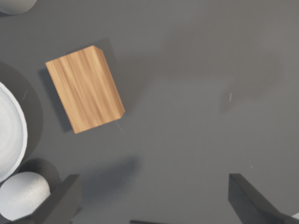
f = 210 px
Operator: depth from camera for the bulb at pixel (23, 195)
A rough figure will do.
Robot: 7 in.
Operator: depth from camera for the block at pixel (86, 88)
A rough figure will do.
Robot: 7 in.
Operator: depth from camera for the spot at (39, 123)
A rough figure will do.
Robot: 8 in.
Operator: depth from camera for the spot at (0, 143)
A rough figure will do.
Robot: 8 in.
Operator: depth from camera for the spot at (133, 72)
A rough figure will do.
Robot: 8 in.
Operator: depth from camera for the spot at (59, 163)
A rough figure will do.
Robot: 9 in.
